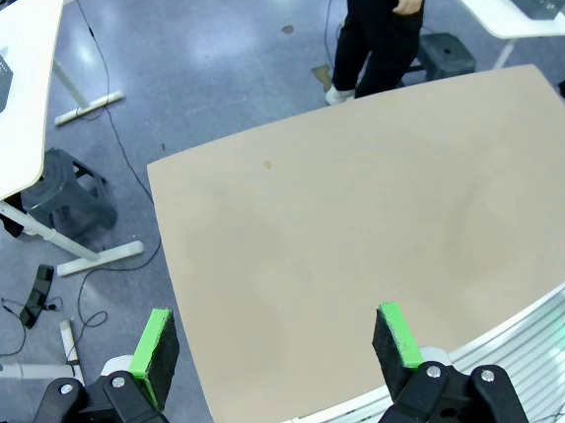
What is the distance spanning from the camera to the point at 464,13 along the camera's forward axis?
224.0 centimetres

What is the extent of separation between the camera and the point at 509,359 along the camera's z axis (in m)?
0.71

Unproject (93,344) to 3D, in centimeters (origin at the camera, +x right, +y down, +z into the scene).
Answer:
(-90.2, 63.4, 146.1)

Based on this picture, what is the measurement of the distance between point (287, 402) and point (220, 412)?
0.411ft

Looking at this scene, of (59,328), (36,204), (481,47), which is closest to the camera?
(36,204)

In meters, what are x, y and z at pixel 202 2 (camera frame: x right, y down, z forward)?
(-0.585, -1.557, 2.304)

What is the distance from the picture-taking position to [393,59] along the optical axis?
3.900 ft

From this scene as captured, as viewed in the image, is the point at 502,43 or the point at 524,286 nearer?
the point at 524,286

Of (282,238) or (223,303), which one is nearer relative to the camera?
(223,303)

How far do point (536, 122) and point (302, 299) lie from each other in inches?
31.62

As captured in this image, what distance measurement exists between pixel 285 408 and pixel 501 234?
578mm

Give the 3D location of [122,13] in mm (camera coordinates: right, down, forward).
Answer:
(-1253, -1574, 2330)

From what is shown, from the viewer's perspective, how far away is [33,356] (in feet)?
4.69

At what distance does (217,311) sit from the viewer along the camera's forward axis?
0.65 meters

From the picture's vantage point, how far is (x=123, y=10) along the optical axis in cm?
234.6

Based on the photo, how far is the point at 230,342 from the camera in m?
0.63

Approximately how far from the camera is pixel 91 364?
142.4cm

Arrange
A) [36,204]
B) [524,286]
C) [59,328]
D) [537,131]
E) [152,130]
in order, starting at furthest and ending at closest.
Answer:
[152,130] > [59,328] > [36,204] > [537,131] > [524,286]

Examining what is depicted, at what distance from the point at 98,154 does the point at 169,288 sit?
3.001ft

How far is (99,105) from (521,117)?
7.032 feet

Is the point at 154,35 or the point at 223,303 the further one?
the point at 154,35

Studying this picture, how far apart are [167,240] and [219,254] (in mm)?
117

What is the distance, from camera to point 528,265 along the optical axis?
658mm
